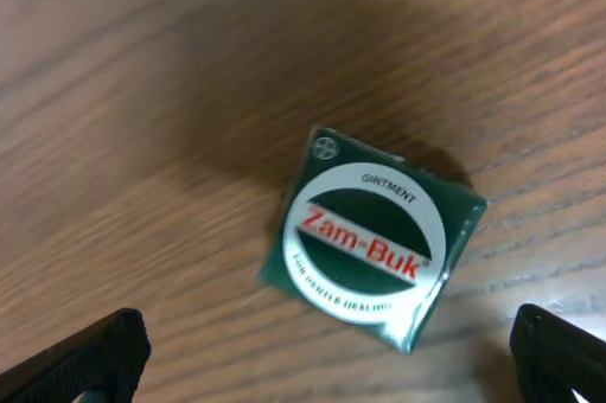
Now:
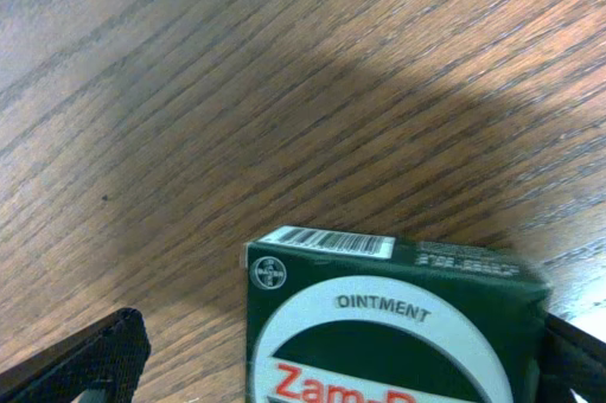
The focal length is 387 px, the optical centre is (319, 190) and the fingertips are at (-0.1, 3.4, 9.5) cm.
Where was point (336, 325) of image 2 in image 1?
[356, 191]
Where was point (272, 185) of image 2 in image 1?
[284, 114]
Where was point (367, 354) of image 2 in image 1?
[370, 218]
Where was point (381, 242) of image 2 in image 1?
[395, 156]
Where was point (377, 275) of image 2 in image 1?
[393, 168]
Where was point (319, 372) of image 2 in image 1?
[336, 217]
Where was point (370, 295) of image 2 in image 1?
[384, 178]
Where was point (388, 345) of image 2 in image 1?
[384, 211]
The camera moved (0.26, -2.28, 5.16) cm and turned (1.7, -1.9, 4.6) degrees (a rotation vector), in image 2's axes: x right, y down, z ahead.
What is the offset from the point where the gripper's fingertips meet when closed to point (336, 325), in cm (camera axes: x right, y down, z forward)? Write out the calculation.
In image 1: (356, 191)
Lens distortion: small
Corrected for the turn = (356, 191) rotated by (-1.7, 1.9, -4.6) degrees = (369, 199)
Shift in y = 199 - 325 = -126 px
Pixels from centre = 199 - 190 = 9 px
Depth = (focal length * move down - pixels from centre * move ahead) / shift = (387 * (-2.28) - 9 * 5.16) / (-126) = (-882.36 - 46.44) / (-126) = -928.8 / (-126) = 7.4 cm
Right of the camera = (x - centre x) * depth / focal length = (336 - 319) * 7.4 / 387 = 0.3 cm
Down from the camera = (y - centre y) * depth / focal length = (325 - 190) * 7.4 / 387 = 2.6 cm
From the fingertips = (right, down, depth) - fingertips = (0.3, 2.6, 7.4) - (-0.1, 3.4, 9.5) = (0.4, -0.8, -2.1) cm
Between the fingers? maybe
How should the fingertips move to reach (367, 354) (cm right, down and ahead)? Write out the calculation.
In image 1: (370, 218)
Lens distortion: small
Corrected for the turn = (370, 218) rotated by (-1.7, 1.9, -4.6) degrees = (386, 225)
Shift in y = 225 - 354 = -129 px
Pixels from centre = 225 - 190 = 35 px
Depth = (focal length * move down - pixels from centre * move ahead) / shift = (387 * (-2.28) - 35 * 5.16) / (-129) = (-882.36 - 180.6) / (-129) = -1062.96 / (-129) = 8.2 cm
Right of the camera = (x - centre x) * depth / focal length = (367 - 319) * 8.2 / 387 = 1.0 cm
Down from the camera = (y - centre y) * depth / focal length = (354 - 190) * 8.2 / 387 = 3.5 cm
From the fingertips = (right, down, depth) - fingertips = (1.0, 3.5, 8.2) - (-0.1, 3.4, 9.5) = (1.1, 0.1, -1.3) cm
Between the fingers? yes
